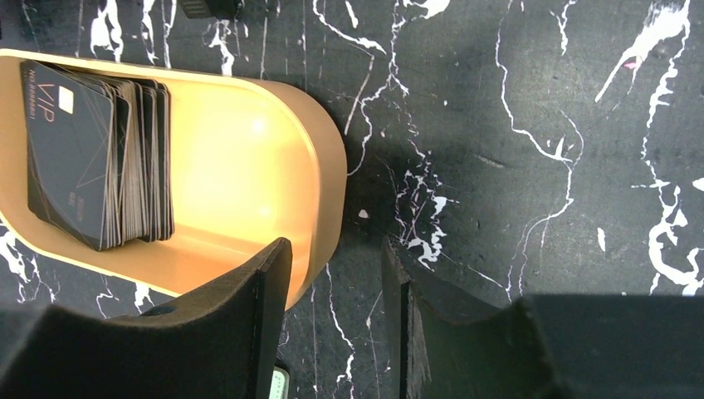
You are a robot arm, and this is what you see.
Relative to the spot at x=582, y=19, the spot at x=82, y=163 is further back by 1.9 inches.
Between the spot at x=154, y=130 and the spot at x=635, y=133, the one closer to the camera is the spot at x=635, y=133.
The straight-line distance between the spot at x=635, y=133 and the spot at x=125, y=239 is 9.6 inches.
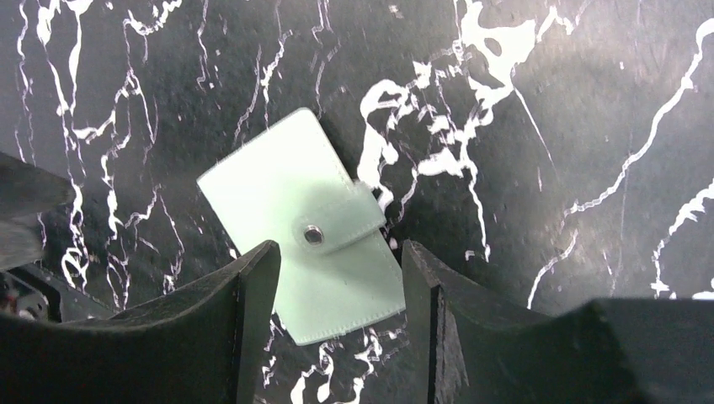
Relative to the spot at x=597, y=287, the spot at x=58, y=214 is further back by 4.5 inches.
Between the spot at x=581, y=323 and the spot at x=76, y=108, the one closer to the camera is the spot at x=581, y=323.
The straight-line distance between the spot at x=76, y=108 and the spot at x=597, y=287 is 11.9 inches.
